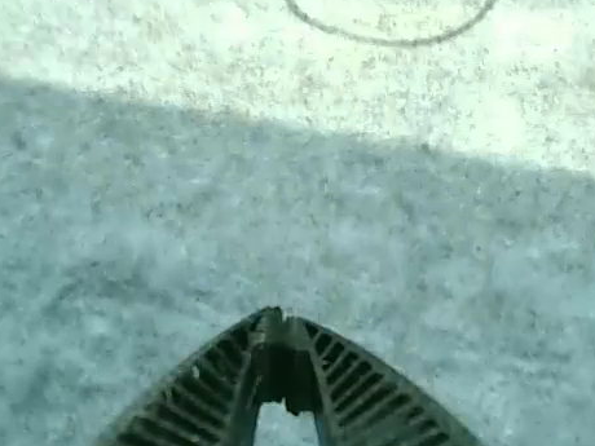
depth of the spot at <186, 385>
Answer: 0.099 meters
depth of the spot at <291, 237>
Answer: 0.180 meters
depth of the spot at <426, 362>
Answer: 0.162 meters
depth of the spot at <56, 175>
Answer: 0.194 meters
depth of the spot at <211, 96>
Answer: 0.205 meters
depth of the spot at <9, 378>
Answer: 0.167 meters
